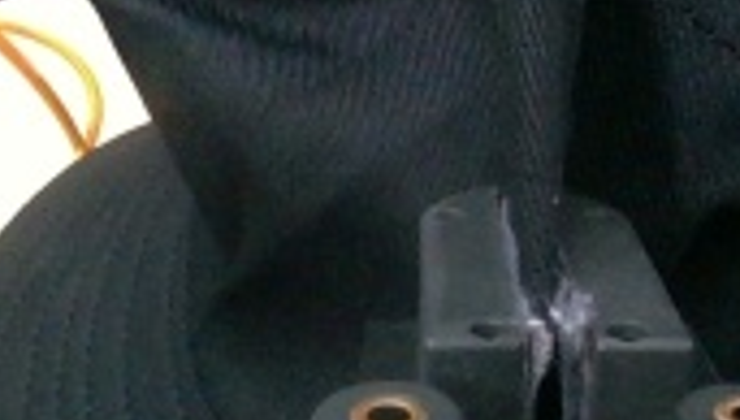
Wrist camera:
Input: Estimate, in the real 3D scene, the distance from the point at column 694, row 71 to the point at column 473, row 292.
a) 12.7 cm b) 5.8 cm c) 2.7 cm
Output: b
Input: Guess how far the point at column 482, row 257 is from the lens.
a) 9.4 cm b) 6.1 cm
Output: a
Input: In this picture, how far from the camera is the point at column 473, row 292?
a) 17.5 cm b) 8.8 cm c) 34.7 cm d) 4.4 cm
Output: b
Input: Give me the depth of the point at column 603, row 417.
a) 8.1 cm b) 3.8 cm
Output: a
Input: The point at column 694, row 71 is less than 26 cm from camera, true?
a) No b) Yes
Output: b
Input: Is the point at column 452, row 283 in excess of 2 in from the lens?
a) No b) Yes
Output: b
